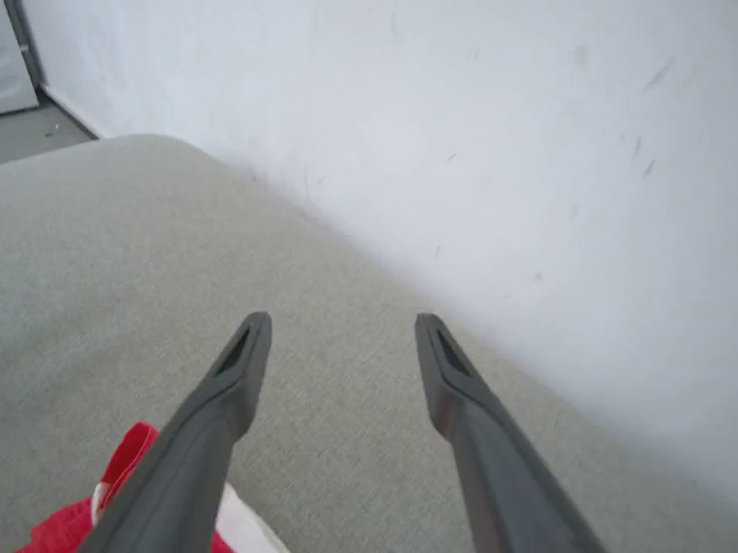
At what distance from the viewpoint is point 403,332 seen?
40.4 centimetres

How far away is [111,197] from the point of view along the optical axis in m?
0.474

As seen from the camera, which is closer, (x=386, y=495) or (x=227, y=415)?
(x=227, y=415)

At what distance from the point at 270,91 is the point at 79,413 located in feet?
1.735

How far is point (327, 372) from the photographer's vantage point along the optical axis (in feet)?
1.099

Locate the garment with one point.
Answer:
(114, 491)

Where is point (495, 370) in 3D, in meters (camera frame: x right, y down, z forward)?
(0.130, 0.098, 0.401)

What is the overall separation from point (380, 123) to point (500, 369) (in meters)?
0.336

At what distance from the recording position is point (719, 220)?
0.329 meters

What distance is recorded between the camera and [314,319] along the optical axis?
14.97 inches

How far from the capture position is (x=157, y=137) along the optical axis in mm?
658

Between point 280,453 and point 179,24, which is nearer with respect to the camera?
point 280,453

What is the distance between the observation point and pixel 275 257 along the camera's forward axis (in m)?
0.445

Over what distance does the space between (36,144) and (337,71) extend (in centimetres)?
143.5

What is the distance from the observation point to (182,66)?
729 millimetres

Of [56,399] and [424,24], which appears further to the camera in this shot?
[424,24]

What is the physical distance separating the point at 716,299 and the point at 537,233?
6.58 inches

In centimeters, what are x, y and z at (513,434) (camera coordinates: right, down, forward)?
(2.6, 2.9, 7.1)
